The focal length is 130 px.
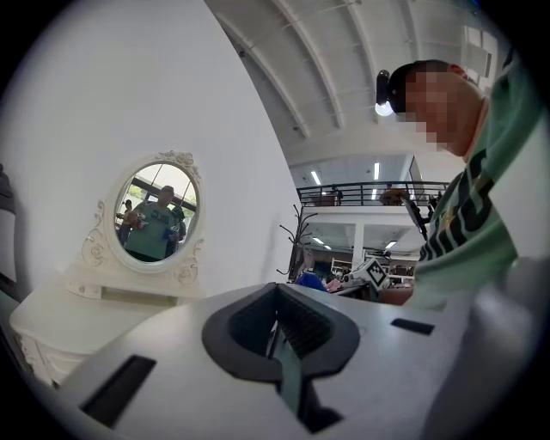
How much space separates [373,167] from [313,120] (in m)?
3.00

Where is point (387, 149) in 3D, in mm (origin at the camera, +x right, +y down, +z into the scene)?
(4161, -2594, 3585)

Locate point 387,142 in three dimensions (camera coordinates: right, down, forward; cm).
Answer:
(414.8, -287.3, 348.6)

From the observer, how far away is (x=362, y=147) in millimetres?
3949

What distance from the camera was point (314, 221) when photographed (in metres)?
3.61

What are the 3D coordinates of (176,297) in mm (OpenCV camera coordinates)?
(-524, 418, 531)

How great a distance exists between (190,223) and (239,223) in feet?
1.26

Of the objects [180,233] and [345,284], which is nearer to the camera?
[345,284]

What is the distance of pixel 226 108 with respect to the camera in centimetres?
85.8

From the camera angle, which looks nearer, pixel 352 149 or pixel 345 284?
pixel 345 284

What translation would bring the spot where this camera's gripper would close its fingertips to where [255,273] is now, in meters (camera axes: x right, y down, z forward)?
(-0.200, 0.483, 1.109)

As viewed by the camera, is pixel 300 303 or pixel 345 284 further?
pixel 345 284

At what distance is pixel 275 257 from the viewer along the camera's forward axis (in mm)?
1499

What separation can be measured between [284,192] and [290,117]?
13.997ft

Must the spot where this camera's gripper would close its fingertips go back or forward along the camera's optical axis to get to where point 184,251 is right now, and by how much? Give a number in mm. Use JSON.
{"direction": "forward", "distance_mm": 563}

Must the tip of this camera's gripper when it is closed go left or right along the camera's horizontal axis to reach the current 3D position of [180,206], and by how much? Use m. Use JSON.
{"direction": "left", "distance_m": 0.593}

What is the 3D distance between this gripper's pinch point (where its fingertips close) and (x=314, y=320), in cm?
4.9

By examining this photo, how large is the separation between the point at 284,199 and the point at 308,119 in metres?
4.39

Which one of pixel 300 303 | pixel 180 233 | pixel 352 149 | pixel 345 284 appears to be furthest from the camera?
pixel 352 149

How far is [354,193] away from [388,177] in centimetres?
258.2

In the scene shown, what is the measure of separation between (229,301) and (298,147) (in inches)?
226.71

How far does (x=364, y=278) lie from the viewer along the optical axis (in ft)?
0.83

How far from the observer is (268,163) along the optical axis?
1.35 m

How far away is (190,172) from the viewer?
68.3 cm

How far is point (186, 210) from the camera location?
726 mm

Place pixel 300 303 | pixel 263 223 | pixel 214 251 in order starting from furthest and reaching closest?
pixel 263 223 → pixel 214 251 → pixel 300 303

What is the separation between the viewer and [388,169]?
13.333 ft
